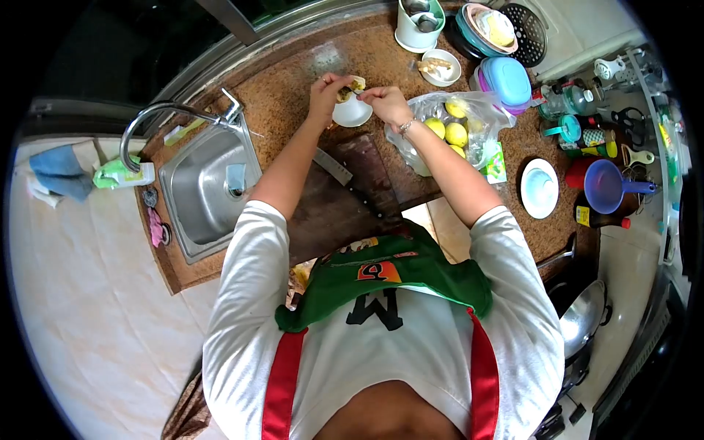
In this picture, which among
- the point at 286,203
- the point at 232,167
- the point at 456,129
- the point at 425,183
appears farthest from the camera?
the point at 232,167

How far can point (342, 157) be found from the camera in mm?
519

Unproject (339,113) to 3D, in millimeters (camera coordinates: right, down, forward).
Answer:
(-36, -266, 500)

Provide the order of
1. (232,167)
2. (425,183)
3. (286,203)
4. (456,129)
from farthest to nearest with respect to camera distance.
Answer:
(232,167) → (425,183) → (456,129) → (286,203)

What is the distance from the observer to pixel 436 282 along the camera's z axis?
242 mm

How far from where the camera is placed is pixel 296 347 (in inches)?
6.86

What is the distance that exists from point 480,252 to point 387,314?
163 mm

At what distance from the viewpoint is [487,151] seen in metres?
0.431

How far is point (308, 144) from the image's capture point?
0.375 meters

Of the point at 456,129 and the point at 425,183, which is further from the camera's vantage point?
the point at 425,183

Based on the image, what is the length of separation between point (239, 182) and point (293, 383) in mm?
803

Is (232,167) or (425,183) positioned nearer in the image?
(425,183)

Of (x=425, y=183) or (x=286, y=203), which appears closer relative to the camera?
(x=286, y=203)

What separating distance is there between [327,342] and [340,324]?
0.102ft

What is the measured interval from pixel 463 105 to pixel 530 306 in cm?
45.2

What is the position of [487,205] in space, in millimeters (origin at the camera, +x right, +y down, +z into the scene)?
(206, -28, 303)

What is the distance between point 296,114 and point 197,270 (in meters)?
0.630

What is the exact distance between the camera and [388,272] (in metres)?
0.296

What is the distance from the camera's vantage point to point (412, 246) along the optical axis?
0.383m

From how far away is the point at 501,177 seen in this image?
19.11 inches

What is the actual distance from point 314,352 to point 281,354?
0.031m

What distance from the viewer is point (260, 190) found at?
1.100 ft

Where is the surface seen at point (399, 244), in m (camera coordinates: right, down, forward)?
(0.081, 0.038, 0.397)
